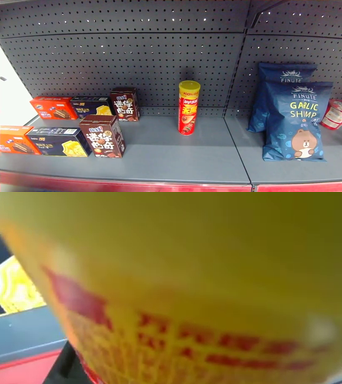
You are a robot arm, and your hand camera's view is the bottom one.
The real-world distance between point (18, 359) and point (18, 296) is approximately 7.6 cm.
The camera sees point (18, 296) at a depth of 30.5 cm.
Point (51, 326) has a depth from the camera of 30.4 cm.
Straight-line distance, point (51, 326) to point (55, 347): 3.2 cm.
Seen from the camera, point (55, 347) lies at a depth of 28.3 cm.
Point (18, 359) has a depth from the camera of 27.0 cm.
